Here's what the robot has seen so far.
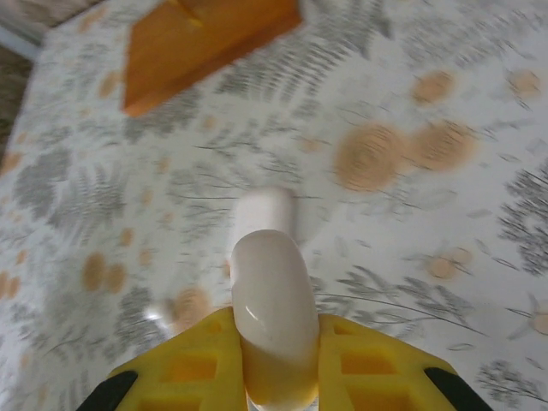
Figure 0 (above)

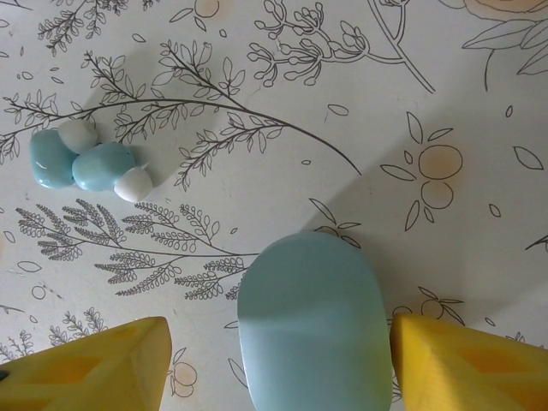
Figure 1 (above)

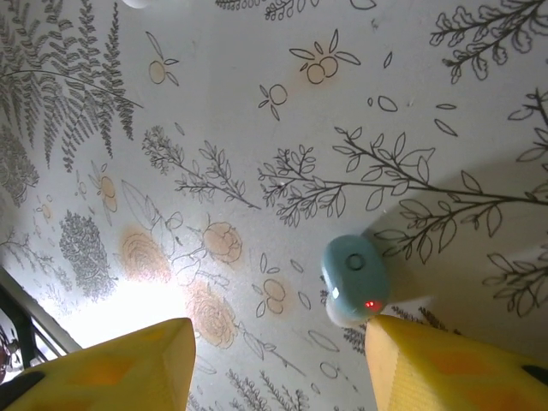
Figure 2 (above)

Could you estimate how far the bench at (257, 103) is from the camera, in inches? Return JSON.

{"answer_in": 4}

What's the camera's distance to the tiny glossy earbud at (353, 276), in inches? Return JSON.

{"answer_in": 3}

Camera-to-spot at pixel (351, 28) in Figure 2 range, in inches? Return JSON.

{"answer_in": 3}

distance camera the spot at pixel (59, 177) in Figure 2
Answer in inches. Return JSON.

{"answer_in": 7}

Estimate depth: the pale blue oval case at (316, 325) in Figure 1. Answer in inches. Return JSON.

{"answer_in": 3}

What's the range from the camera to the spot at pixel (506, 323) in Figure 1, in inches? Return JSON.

{"answer_in": 4}

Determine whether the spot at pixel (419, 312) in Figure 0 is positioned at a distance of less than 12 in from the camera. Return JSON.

{"answer": true}

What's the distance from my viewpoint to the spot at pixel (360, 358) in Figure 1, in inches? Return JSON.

{"answer_in": 3}

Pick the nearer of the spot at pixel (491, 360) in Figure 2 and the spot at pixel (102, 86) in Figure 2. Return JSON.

{"answer": "spot at pixel (491, 360) in Figure 2"}

